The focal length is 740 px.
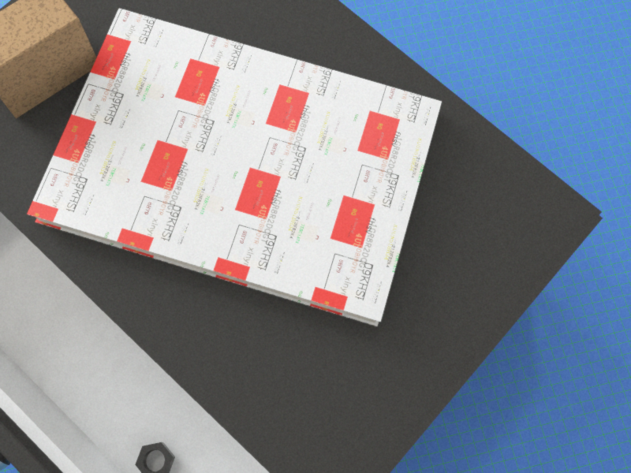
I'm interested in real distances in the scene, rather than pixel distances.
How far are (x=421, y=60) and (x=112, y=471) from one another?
1.513 ft

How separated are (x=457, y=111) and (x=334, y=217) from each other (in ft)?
0.407

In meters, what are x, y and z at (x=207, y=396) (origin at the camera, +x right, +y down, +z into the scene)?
(-0.066, 0.098, 0.452)

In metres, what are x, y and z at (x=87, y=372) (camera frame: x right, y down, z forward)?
(-0.187, 0.112, 0.607)

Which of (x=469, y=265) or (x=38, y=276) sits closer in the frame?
(x=469, y=265)

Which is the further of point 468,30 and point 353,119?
point 468,30

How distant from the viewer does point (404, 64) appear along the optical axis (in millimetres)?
526

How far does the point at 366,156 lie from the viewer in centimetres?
48.5

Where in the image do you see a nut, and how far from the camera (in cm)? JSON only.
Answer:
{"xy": [149, 449], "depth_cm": 57.9}

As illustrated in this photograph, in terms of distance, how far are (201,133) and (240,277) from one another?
10.1cm

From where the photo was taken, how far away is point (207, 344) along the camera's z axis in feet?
1.514

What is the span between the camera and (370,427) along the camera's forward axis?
45.1 cm

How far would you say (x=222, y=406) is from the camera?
451mm

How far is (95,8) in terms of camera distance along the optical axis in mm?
529

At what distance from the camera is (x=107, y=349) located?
61.4 cm

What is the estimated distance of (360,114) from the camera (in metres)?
0.494

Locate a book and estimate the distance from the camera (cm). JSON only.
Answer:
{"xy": [240, 165], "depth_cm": 48.0}

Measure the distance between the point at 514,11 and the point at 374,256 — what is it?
39.6 centimetres
